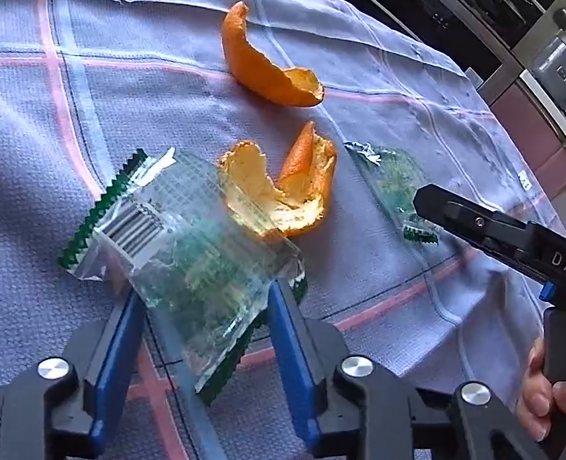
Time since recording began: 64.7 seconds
Query: What's the camera depth reading for the point at [528, 132]? Measure in metres.
Result: 1.394 m
Query: Depth-wise, the point at [242, 403] or the point at [470, 249]: which comes first?
Result: the point at [242, 403]
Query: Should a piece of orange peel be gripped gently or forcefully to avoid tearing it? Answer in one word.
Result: Gently
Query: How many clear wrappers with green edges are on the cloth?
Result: There are two clear wrappers with green edges.
Query: Tell me by how much the point at [333, 125] is farther from the camera than the curled orange peel at [281, 191]. Measure in metres.
Result: 0.079 m
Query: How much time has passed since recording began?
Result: 64.7 seconds have passed since recording began.
Query: What distance separates the point at [549, 146] from the camera? Measure in metres.
Result: 1.376 m
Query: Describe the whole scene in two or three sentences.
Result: Pieces of orange peel and clear plastic wrappers with green edges lie on a bluish cloth with red and pale blue stripes. Dark gripper fingers reach in from the bottom of the view. Another dark tool and part of a hand can be seen at the right.
